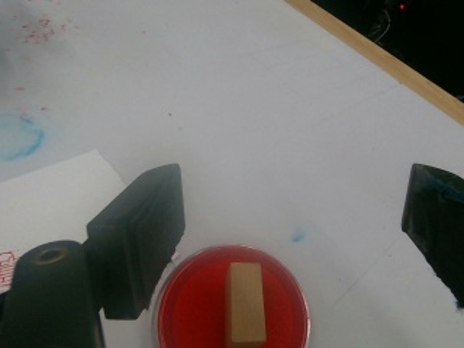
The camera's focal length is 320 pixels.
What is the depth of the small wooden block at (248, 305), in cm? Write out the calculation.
Actual size: about 1.6 cm
Edges: (226, 305), (263, 305)
Size in pixels = 263 - 226 = 37 px
Depth = focal length * actual size / size in pixels = 320 * 1.6 / 37 = 13.8 cm
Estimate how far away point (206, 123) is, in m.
0.262
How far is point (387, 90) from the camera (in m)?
0.371
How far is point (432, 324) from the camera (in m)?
0.196
